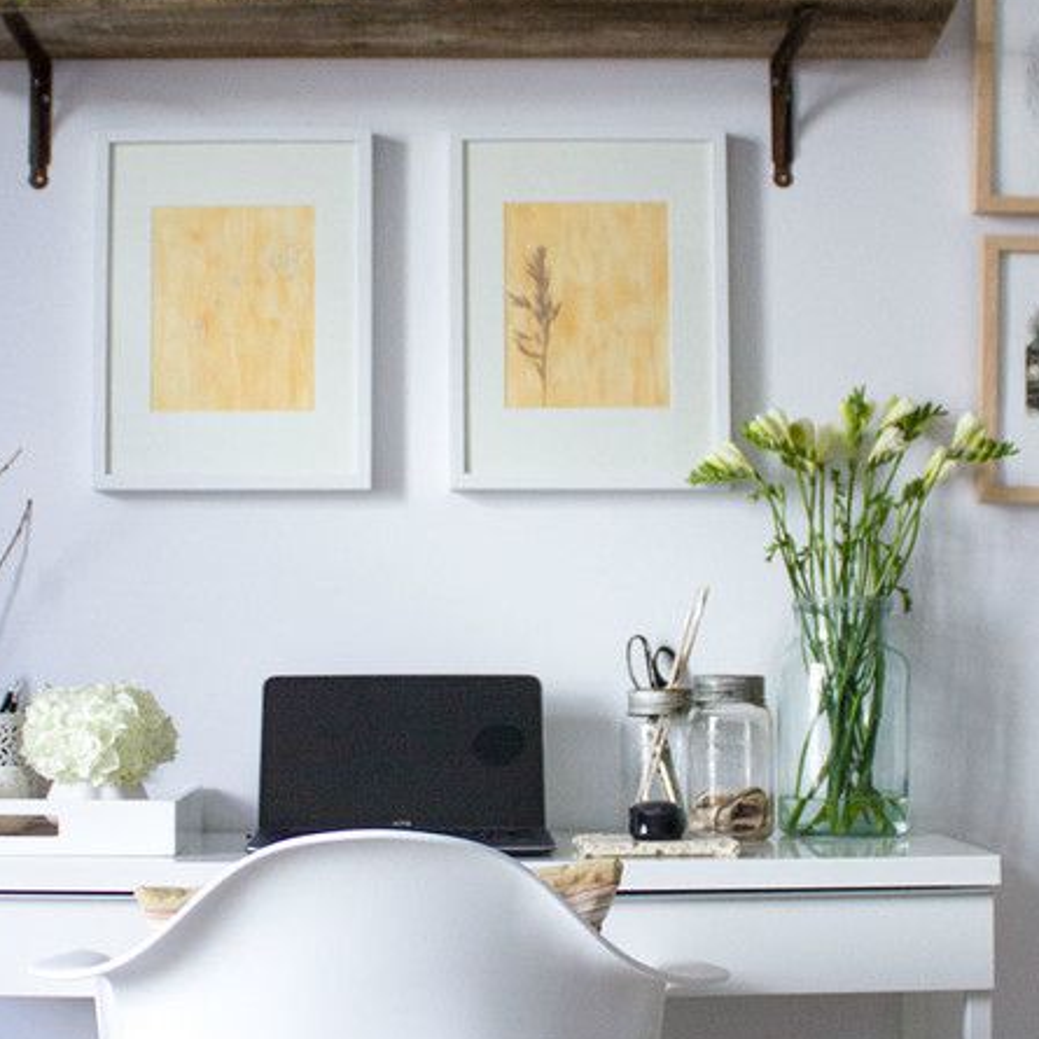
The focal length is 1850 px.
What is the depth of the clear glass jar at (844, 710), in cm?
224.4
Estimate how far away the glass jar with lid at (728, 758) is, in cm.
226.6
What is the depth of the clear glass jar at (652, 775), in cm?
222.5
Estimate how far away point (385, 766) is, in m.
2.256
